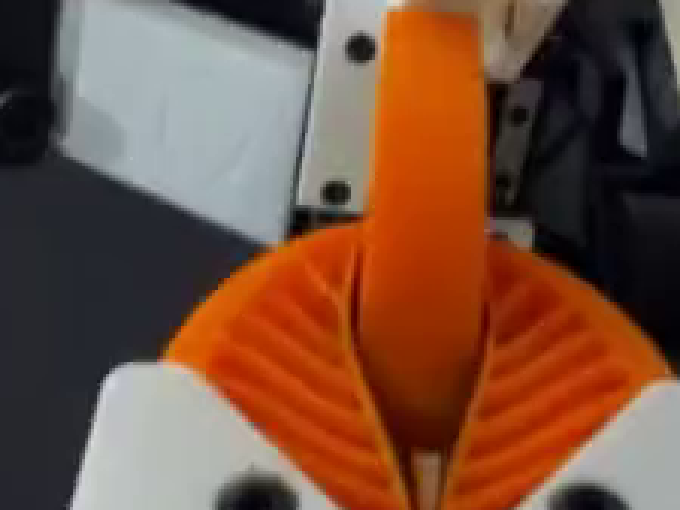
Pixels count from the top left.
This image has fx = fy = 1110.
depth from camera for the point at x=584, y=399
(1) 394 mm
(2) 251 mm
(3) 160 mm
(3) 160 mm
depth from camera for the point at x=122, y=22
(1) 195 mm
(2) 583 mm
(3) 337 mm
(4) 113 mm
(3) 337 mm
depth from camera for the point at x=113, y=309
(1) 2730 mm
(2) 5343 mm
(3) 1395 mm
(1) 2730 mm
depth from camera for the point at x=276, y=215
(1) 321 mm
(2) 189 mm
(1) 321 mm
depth from camera for the point at x=321, y=137
(1) 198 mm
(2) 135 mm
(3) 425 mm
(4) 290 mm
(4) 290 mm
depth from camera for the point at x=654, y=203
(1) 439 mm
(2) 854 mm
(1) 439 mm
